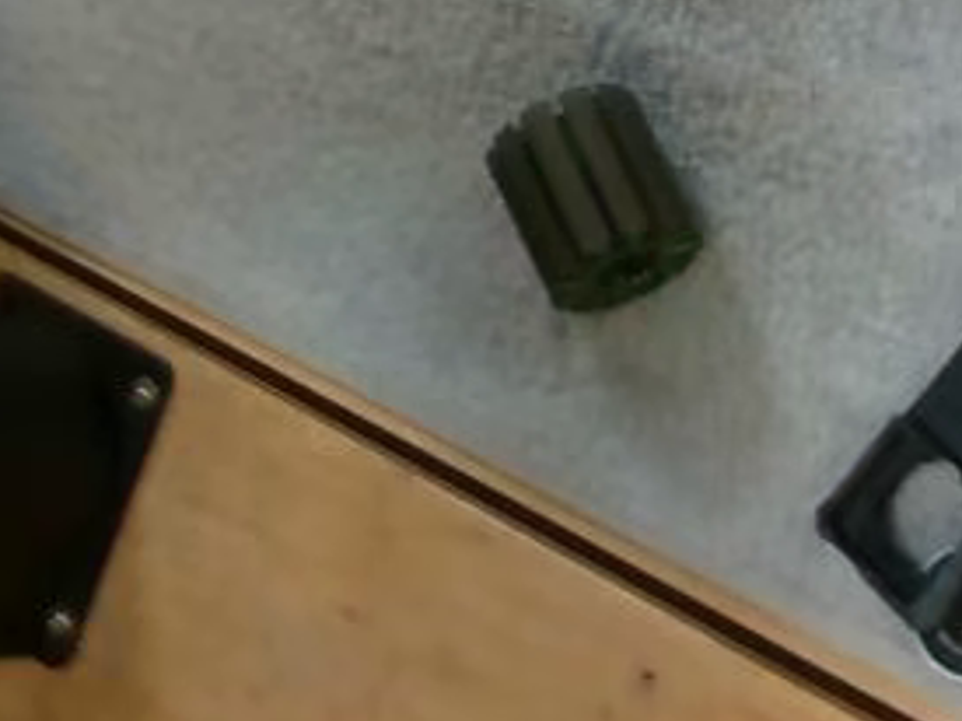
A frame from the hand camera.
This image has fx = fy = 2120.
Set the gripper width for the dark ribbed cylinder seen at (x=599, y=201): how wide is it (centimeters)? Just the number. 3.9
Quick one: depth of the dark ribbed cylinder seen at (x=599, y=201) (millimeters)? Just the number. 493
